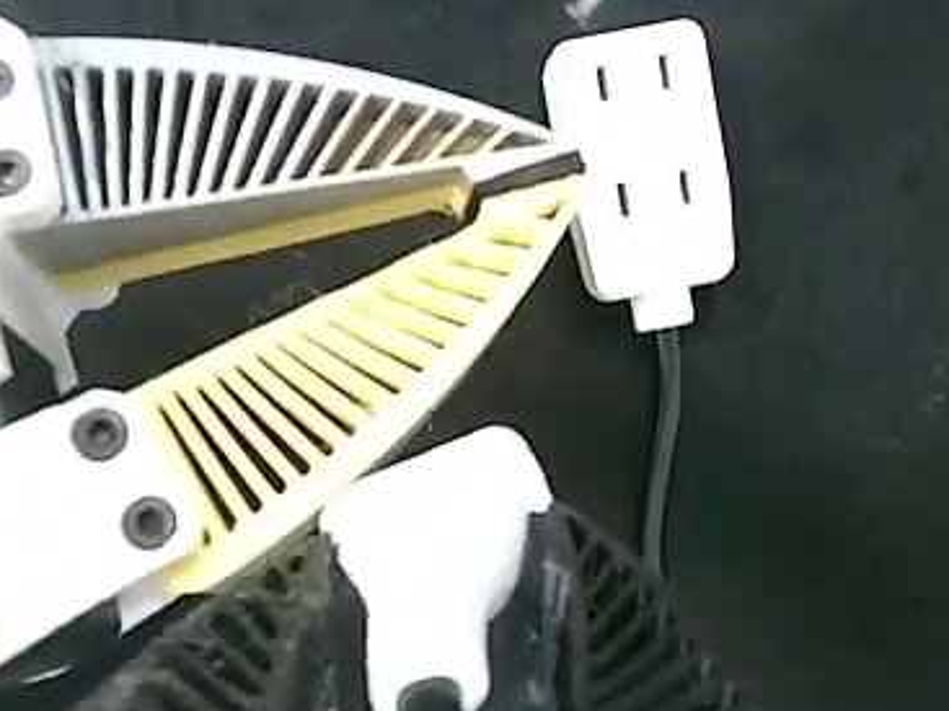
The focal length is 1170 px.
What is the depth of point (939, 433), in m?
0.25
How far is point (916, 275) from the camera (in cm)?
24.6
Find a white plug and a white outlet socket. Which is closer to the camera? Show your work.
White plug: pixel (435, 531), depth ≈ 12.9 cm
White outlet socket: pixel (645, 156), depth ≈ 21.7 cm
Compare the depths: 12.9 < 21.7
Closer to the camera: white plug
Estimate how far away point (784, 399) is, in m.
0.25
